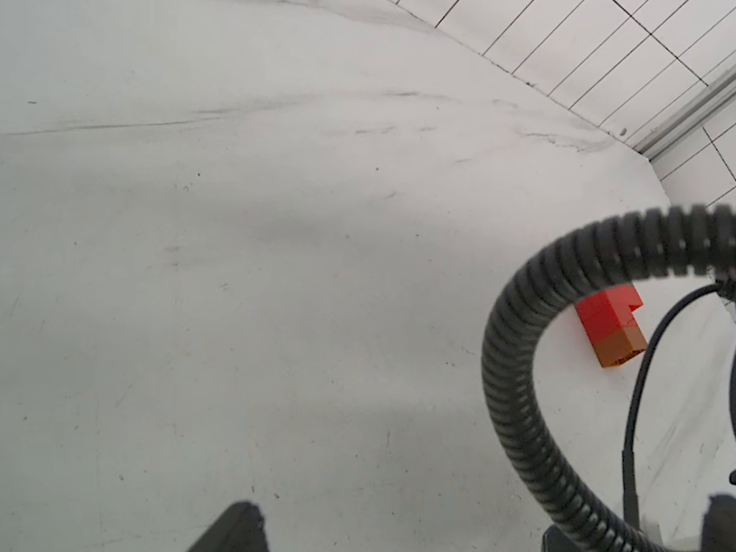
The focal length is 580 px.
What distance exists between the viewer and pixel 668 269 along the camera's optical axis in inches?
3.25

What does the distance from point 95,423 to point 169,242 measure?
8.1 cm

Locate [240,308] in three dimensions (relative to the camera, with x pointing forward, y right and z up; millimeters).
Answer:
(293, -56, -12)

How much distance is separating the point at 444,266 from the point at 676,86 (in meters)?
0.59

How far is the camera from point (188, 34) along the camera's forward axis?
0.36 metres

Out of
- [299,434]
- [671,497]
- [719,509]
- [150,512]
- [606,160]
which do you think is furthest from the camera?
[606,160]

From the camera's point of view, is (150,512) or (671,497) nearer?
(150,512)

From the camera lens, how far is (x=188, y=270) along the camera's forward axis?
0.936 ft

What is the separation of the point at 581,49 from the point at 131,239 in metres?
0.60

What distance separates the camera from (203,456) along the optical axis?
0.25 metres

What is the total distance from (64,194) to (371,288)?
159mm

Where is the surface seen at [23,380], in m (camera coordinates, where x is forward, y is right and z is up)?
(0.229, -0.113, -0.031)

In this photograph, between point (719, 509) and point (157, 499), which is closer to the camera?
point (719, 509)

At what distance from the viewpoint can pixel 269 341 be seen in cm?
29.4

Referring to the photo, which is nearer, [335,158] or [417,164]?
[335,158]

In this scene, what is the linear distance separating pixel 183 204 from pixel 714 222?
262 mm

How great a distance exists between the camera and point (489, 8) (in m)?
0.61

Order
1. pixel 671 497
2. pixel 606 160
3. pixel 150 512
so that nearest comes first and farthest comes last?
pixel 150 512, pixel 671 497, pixel 606 160

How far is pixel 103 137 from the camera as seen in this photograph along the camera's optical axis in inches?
11.49

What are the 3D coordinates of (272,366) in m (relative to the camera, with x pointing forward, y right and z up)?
(0.288, -0.040, -0.037)

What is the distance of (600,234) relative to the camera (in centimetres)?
8.7

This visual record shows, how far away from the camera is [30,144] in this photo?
0.27 meters

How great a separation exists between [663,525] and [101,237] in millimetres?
401
